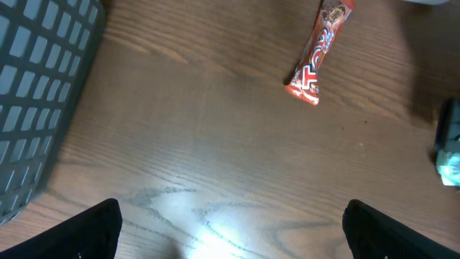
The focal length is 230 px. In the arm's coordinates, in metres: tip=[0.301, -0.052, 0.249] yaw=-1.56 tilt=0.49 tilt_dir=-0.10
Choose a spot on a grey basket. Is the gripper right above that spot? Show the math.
Grey basket: pixel (52, 29)
Where the gripper would land: (221, 156)
Error right in the image ~ -0.177 m
Error up in the image ~ 0.139 m
Image right, in the arm's axes = (cos(yaw), sin(yaw)) = (cos(-1.56), sin(-1.56)) = (0.011, -1.000)
Image up, in the arm's axes = (-sin(yaw), cos(yaw)) = (1.000, 0.011)
Move = error right * image right + error up * image up = -0.177 * (0.011, -1.000) + 0.139 * (1.000, 0.011) = (0.137, 0.179) m
New position = tip + move = (0.301, -0.052) + (0.137, 0.179) = (0.438, 0.127) m
Distance to move = sqrt(0.137**2 + 0.179**2) = 0.225 m
Lined up (within 0.02 m)? 0.225 >= 0.02, so no
